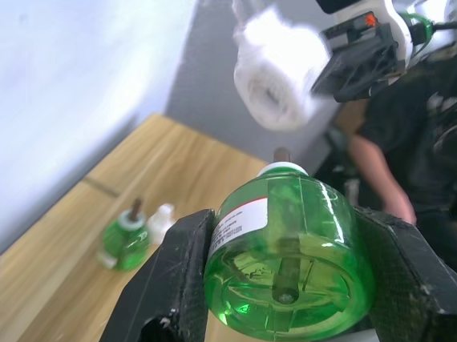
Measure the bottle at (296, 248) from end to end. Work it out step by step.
Real span: about 4.8 cm
Edge pixels: (277, 341), (311, 177)
Span in the image = sqrt((311 - 277)^2 + (341 - 177)^2) = 167 px
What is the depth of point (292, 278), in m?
0.075
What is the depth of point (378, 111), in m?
0.809
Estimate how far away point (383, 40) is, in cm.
20.6
